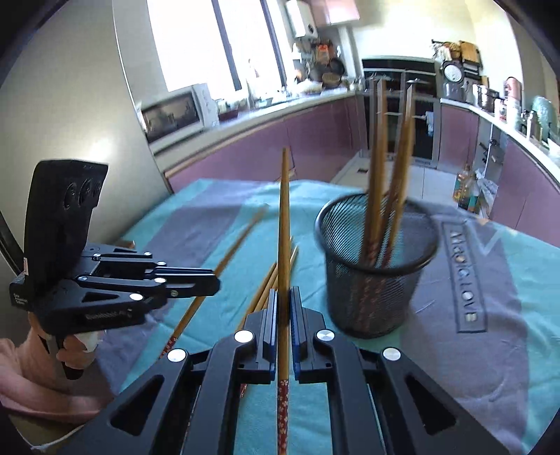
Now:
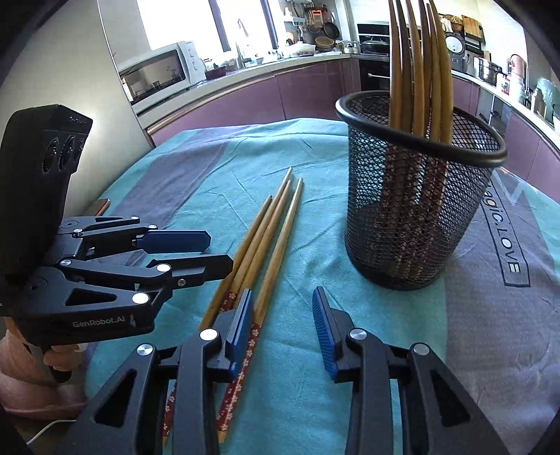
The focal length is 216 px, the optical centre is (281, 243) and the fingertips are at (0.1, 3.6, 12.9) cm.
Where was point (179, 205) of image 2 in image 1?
[200, 261]
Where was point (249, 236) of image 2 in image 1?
[258, 294]
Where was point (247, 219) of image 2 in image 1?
[257, 280]
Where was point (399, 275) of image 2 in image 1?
[361, 329]
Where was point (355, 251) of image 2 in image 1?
[331, 310]
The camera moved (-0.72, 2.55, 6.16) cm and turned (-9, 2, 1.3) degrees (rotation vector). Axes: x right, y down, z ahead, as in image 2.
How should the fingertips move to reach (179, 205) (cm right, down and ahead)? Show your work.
Match in image 1: (200, 261)
Lens distortion: too large to triangulate
Estimated depth ~ 21.7 cm
Right of the camera ~ -11.4 cm
Down from the camera ~ -4.3 cm
Offset = (right, down, depth) - fingertips = (-11.4, -4.3, 21.7) - (0.1, 3.6, 12.9) = (-11.5, -7.9, 8.8) cm
Would the fingertips close on that exact spot? no
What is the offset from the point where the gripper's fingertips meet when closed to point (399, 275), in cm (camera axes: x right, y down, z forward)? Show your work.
Match in image 1: (361, 329)
Lens distortion: significant, but it mostly cancels in the depth
With the camera's turn undone = (361, 329) rotated by (9, -2, -1.3) degrees = (350, 289)
Disparity in x = 350 - 399 = -49 px
Pixels from centre = 350 - 281 = 69 px
Depth = (focal length * move right - pixels from centre * move ahead) / disparity = (216 * (-0.72) - 69 * 6.16) / (-49) = (-155.52 - 425.04) / (-49) = -580.56 / (-49) = 11.8 cm
Right of the camera ~ 7.2 cm
Down from the camera ~ 2.0 cm
Offset = (right, down, depth) - fingertips = (7.2, 2.0, 11.8) - (0.1, 3.6, 12.9) = (7.1, -1.6, -1.1) cm
Would the fingertips close on that exact spot? no
